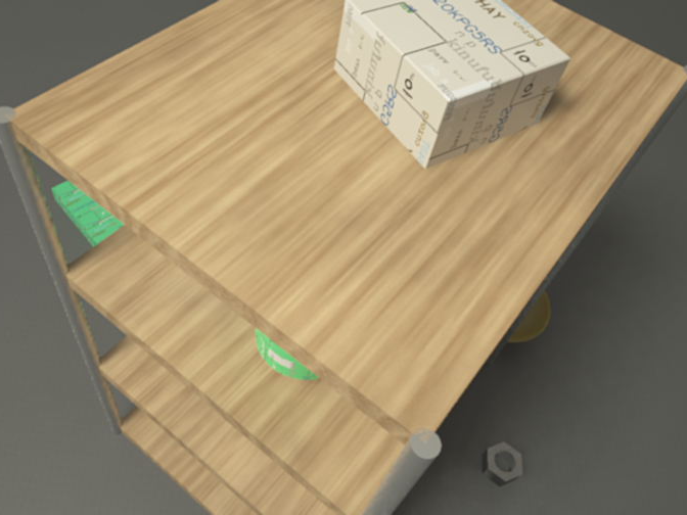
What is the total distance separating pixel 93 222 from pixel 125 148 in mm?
521

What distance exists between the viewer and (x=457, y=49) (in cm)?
33.7

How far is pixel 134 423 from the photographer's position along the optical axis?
67.1cm

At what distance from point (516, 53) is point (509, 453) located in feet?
1.637

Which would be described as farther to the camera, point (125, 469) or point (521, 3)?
point (125, 469)

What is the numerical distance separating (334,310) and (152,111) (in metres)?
0.155

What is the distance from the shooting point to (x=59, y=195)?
0.823 metres

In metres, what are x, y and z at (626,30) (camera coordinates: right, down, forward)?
(0.576, -0.464, 1.309)

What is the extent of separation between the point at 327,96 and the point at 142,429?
0.452 metres

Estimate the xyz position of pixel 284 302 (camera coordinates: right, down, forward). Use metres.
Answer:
(-0.027, 0.020, 0.286)

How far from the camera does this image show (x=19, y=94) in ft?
3.124

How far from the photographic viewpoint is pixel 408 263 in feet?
1.017

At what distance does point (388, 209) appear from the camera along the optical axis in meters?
0.329

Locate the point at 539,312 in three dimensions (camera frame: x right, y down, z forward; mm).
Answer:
(254, 71, 830)

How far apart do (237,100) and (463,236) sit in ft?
0.489

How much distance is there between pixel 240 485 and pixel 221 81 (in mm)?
321

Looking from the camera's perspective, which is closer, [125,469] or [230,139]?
[230,139]

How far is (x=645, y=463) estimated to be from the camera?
29.43 inches

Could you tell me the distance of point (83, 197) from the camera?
0.826 m

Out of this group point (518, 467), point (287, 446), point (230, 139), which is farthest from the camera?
point (518, 467)

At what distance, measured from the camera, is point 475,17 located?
1.174 ft

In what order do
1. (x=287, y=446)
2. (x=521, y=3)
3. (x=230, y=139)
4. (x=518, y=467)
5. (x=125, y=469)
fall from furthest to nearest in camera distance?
(x=518, y=467)
(x=125, y=469)
(x=521, y=3)
(x=287, y=446)
(x=230, y=139)
